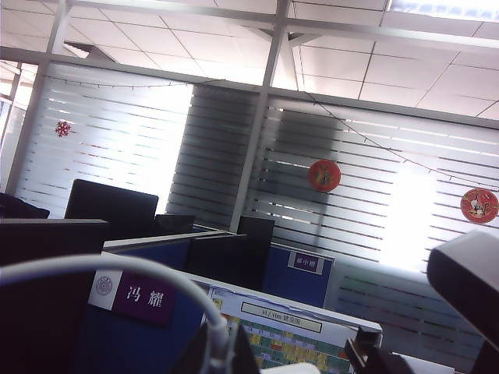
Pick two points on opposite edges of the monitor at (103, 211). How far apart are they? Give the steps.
Real size ≈ 28.6 cm
Edges: (68, 204), (152, 222)
Size in the image = √((152 - 68)² + (222 - 204)²) = 86 px
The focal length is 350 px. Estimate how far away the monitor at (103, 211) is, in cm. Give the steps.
Distance = focal length · real size / size in the image = 350 · 28.6 / 86 = 116.4 cm
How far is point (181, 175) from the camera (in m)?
2.069
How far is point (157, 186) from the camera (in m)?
2.119
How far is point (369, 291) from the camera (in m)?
1.783
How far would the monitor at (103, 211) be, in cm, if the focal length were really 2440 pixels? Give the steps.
Distance = focal length · real size / size in the image = 2440 · 28.6 / 86 = 811.4 cm
